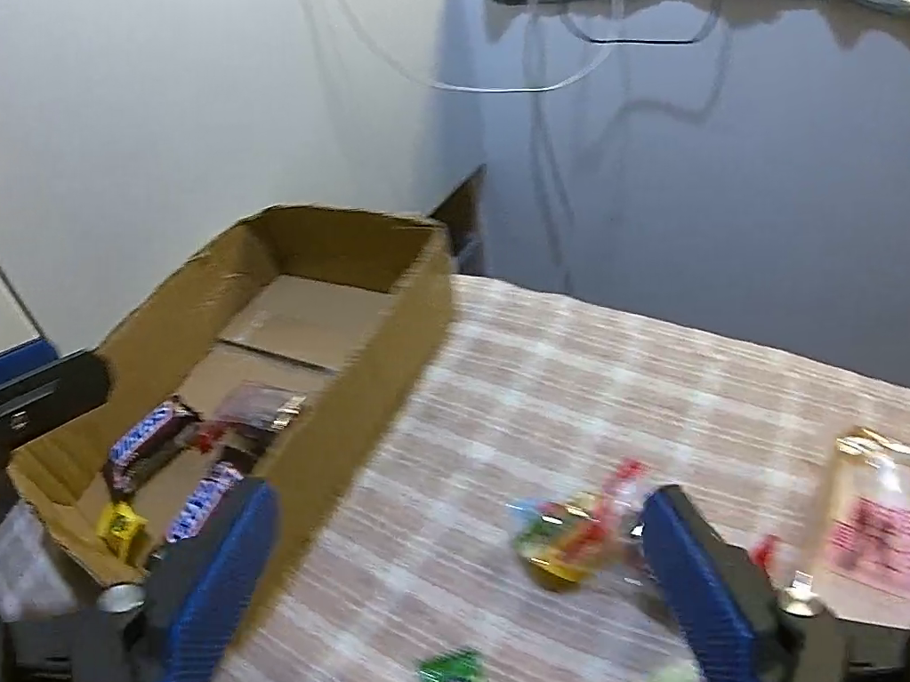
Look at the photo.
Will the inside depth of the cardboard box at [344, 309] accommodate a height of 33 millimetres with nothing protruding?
Yes.

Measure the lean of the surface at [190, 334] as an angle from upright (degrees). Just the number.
13

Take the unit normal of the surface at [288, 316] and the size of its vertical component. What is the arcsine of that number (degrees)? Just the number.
87

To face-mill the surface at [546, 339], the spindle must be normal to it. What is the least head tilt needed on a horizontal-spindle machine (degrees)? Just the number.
90

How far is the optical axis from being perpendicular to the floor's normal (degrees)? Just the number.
43

